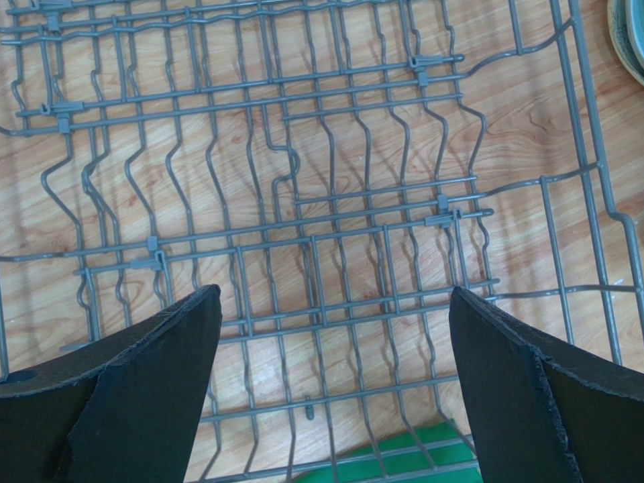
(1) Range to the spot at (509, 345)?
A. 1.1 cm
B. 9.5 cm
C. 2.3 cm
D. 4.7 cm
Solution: B
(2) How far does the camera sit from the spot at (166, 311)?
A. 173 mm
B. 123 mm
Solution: B
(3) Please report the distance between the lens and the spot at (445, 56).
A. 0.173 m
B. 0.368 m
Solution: B
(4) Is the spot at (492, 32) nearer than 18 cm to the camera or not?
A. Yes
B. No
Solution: B
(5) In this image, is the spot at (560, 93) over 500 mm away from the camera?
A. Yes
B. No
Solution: B
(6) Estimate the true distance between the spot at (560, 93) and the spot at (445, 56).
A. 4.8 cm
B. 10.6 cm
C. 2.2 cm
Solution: B
